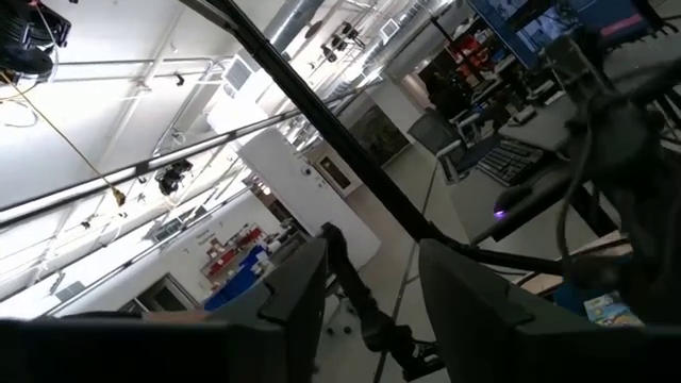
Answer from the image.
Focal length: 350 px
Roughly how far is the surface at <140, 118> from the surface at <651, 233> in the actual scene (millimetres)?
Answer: The distance separating the surface at <140, 118> and the surface at <651, 233> is roughly 4062 millimetres.
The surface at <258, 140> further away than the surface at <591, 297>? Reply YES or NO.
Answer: YES
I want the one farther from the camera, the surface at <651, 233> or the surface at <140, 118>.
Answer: Ranking the surface at <651, 233> and the surface at <140, 118> by depth, the farther comes out as the surface at <140, 118>.
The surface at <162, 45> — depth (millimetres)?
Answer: The camera sees the surface at <162, 45> at a depth of 3011 millimetres.
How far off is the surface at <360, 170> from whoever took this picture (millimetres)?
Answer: From the look of it, the surface at <360, 170> is 664 millimetres from the camera.
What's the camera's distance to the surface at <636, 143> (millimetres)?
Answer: The surface at <636, 143> appears at a camera distance of 294 millimetres.
